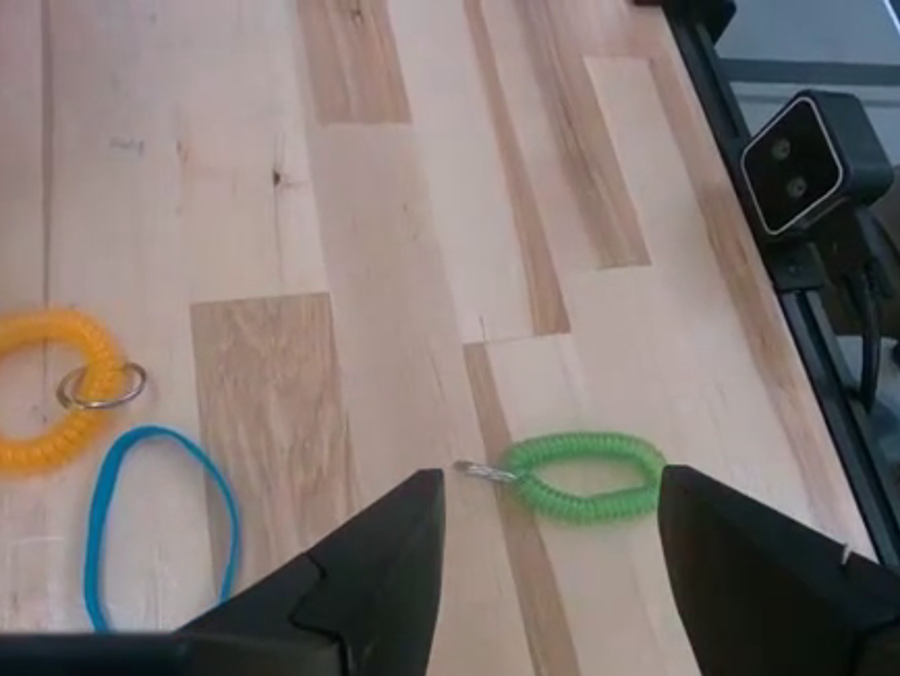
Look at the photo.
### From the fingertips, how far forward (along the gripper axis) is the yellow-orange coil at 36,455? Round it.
Still 3 inches.

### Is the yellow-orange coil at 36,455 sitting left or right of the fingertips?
Left, judging by the image.

